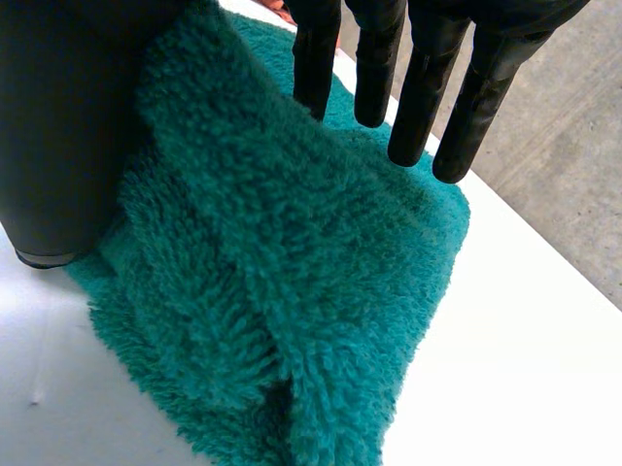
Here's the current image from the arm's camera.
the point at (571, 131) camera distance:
54 centimetres
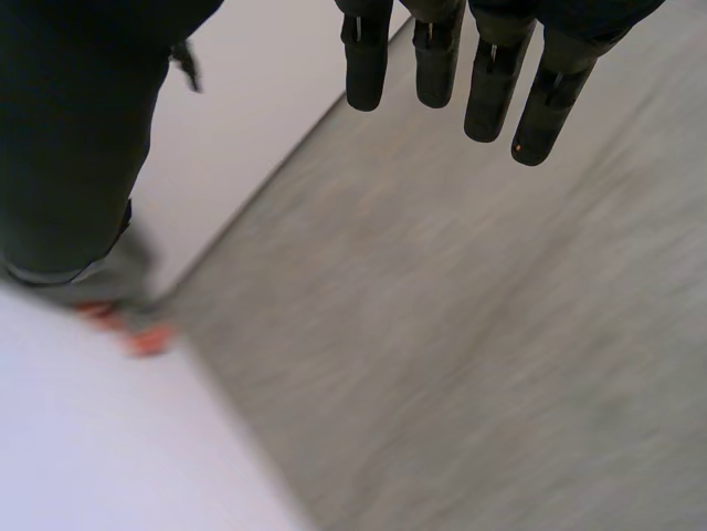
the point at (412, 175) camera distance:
82 centimetres
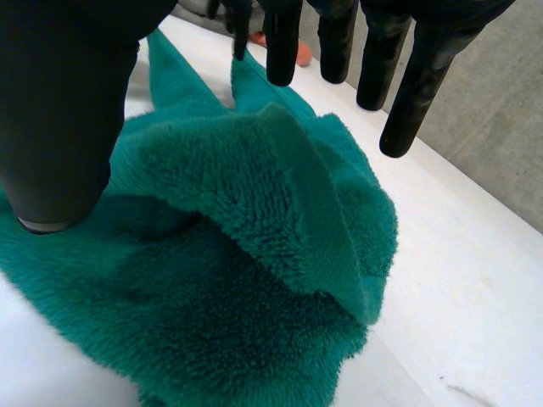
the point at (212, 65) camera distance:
48 centimetres
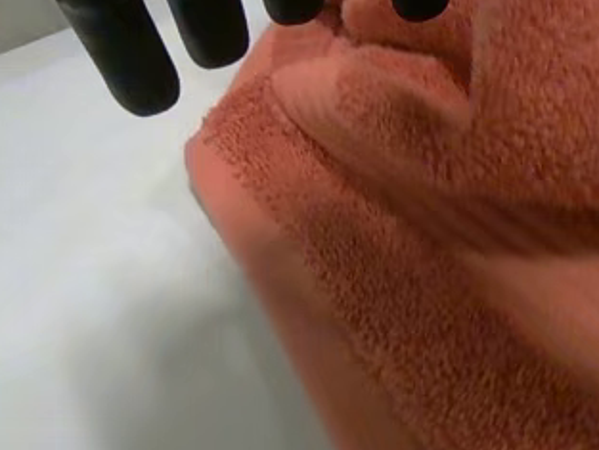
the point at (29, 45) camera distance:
69 centimetres
